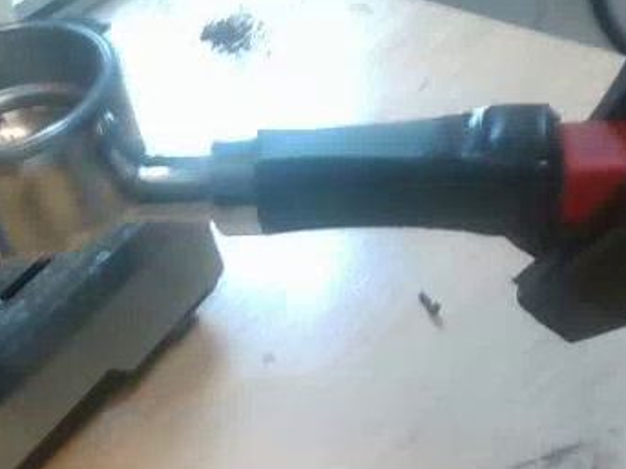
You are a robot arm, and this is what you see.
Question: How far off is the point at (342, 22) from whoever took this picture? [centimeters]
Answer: 68.2 centimeters

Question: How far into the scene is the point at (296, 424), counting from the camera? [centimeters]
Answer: 42.9 centimeters

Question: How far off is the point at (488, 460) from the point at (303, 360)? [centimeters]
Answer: 8.8 centimeters

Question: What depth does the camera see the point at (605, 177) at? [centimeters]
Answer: 24.9 centimeters

